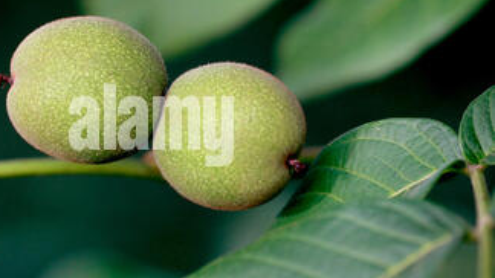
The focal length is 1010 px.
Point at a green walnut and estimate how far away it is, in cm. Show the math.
Pixel: (84, 87)
Edges: (8, 112), (164, 64)
Size in pixels = sqrt((164 - 8)^2 + (112 - 64)^2) = 163 px
Actual size: about 4.2 cm
Depth = focal length * actual size / size in pixels = 1010 * 4.2 / 163 = 26.0 cm
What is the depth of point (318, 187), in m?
0.257
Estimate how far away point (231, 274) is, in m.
0.231
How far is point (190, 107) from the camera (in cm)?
26.4
